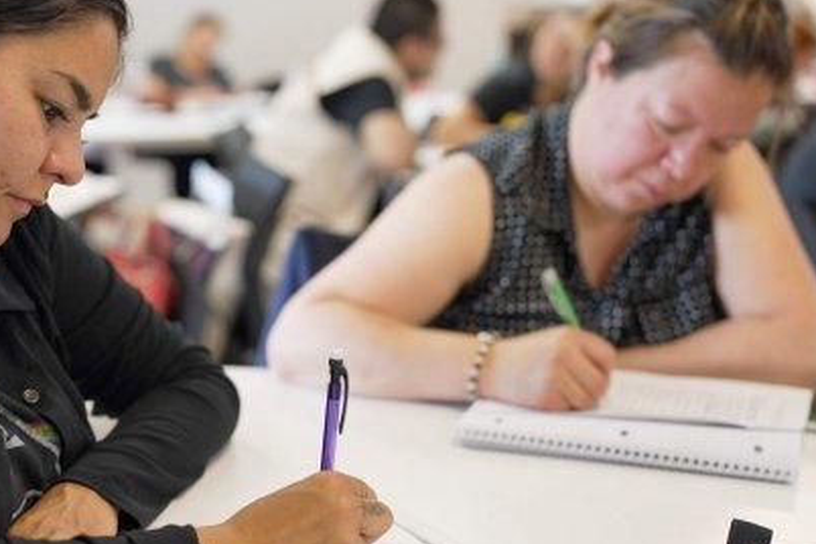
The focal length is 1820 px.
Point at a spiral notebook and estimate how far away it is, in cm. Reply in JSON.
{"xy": [660, 425], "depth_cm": 140.8}
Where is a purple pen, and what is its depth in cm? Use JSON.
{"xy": [333, 409], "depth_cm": 121.3}
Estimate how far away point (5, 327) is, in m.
1.289
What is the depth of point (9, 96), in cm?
114.9
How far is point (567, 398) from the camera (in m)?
1.450
